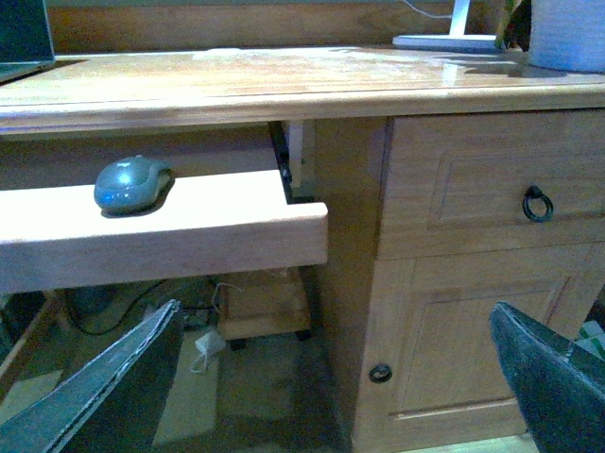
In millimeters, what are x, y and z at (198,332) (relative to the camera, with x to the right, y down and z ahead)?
(-311, 305, 1125)

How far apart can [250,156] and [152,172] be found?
0.398ft

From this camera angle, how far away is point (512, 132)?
0.43 meters

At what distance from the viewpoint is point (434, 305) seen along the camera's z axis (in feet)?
1.91

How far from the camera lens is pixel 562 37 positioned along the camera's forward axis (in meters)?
0.49

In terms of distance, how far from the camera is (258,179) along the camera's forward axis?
0.36 metres

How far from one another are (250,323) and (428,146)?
0.77m

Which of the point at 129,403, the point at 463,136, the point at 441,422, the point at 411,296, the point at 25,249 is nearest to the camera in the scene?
the point at 129,403

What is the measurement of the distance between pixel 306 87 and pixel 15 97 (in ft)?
1.00

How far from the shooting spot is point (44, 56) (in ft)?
1.92

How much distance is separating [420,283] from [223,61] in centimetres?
48.0

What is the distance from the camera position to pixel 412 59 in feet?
2.02

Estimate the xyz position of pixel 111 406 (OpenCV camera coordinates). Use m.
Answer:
(-0.036, 0.033, 0.069)

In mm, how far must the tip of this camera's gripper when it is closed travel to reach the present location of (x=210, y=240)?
181

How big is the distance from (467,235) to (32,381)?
1123 mm

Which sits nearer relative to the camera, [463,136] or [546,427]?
[546,427]

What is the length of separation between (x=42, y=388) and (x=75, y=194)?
2.927ft

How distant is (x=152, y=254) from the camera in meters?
0.26

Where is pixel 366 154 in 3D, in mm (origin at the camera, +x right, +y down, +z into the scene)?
(85, -103, 502)

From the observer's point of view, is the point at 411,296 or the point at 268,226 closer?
the point at 268,226

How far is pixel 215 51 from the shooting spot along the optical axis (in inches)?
30.30

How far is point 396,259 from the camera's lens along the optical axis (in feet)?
1.70

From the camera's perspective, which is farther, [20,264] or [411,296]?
[411,296]

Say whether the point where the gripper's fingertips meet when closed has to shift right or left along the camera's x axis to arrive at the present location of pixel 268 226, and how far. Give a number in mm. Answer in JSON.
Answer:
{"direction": "left", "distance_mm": 32}

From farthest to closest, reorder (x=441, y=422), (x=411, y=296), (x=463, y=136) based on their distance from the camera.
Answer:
(x=441, y=422), (x=411, y=296), (x=463, y=136)

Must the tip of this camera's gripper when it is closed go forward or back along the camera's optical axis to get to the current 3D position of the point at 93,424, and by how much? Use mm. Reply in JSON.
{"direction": "back", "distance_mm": 36}

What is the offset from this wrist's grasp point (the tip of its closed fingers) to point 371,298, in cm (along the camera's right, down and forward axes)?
(9.4, 7.7, 45.5)
